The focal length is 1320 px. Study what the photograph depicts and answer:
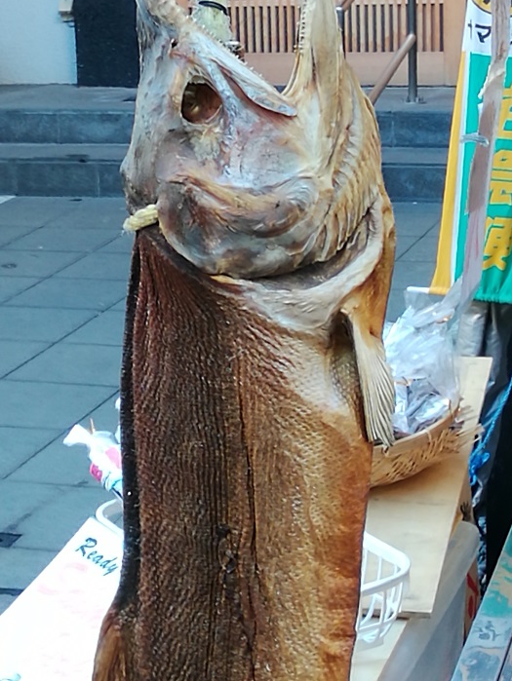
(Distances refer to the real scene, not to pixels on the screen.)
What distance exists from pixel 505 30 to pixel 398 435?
77cm

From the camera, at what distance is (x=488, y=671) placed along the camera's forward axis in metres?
2.01

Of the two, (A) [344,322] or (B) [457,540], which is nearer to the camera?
(A) [344,322]

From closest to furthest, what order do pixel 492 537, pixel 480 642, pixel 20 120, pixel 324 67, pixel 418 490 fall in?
1. pixel 324 67
2. pixel 480 642
3. pixel 418 490
4. pixel 492 537
5. pixel 20 120

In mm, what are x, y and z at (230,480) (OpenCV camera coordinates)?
(-30, 165, 1562)

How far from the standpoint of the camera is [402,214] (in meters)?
8.19

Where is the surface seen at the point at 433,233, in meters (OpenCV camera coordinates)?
(1.03, -0.62, 7.62)

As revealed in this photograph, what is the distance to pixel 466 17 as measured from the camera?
3.14 metres

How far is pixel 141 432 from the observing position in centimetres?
159

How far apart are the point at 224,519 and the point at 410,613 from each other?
82cm

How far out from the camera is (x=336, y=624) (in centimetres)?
164

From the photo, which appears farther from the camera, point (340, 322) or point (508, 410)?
point (508, 410)

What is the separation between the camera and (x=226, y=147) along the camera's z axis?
144 centimetres

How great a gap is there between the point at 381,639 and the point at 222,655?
2.07ft

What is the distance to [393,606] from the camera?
2.23 meters

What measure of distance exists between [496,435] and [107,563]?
1298 millimetres

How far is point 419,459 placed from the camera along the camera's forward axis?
253cm

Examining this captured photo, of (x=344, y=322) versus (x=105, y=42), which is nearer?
(x=344, y=322)

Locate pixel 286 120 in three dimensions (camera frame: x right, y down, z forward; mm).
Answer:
(33, -244, 1455)

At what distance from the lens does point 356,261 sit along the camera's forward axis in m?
1.51

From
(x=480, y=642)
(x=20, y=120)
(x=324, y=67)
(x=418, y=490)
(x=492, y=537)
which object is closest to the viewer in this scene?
(x=324, y=67)

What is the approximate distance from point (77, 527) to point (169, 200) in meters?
3.07

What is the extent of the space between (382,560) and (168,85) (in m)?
1.15
